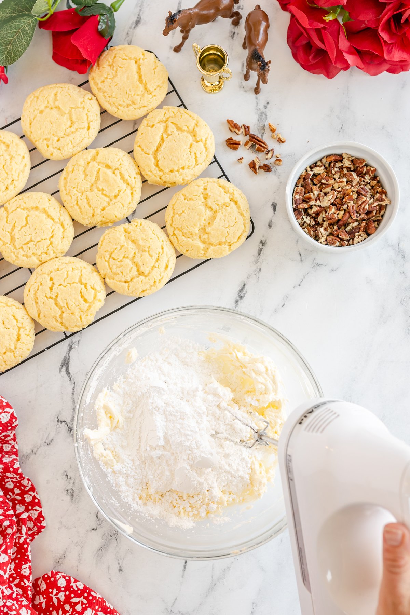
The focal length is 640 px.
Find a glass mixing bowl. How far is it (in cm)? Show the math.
Location: (240, 517)
Opposite edges: (177, 556), (206, 307)
Span in pixels = √((206 − 177)² + (556 − 307)²) = 251 px
Real span ≈ 23.2 cm
Distance = focal length × real span ÷ span in pixels = 640 × 23.2 ÷ 251 = 59.2 cm
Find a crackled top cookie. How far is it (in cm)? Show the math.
Location: (207, 218)
Opposite edges: (168, 233), (247, 203)
Span in pixels = √((247 − 168)² + (233 − 203)²) = 85 px
Real span ≈ 8.2 cm
Distance = focal length × real span ÷ span in pixels = 640 × 8.2 ÷ 85 = 61.7 cm
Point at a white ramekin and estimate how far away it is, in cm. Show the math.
Location: (372, 162)
Opposite edges: (285, 196), (398, 186)
Span in pixels = √((398 − 285)² + (196 − 186)²) = 113 px
Real span ≈ 10.7 cm
Distance = focal length × real span ÷ span in pixels = 640 × 10.7 ÷ 113 = 60.6 cm
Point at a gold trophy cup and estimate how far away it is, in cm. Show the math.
Location: (212, 67)
Opposite edges: (206, 45), (218, 91)
Span in pixels = √((218 − 206)² + (91 − 45)²) = 48 px
Real span ≈ 4.7 cm
Distance = focal length × real span ÷ span in pixels = 640 × 4.7 ÷ 48 = 62.7 cm
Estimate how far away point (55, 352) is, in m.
0.642
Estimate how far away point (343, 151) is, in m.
0.616
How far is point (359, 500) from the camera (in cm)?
40.7
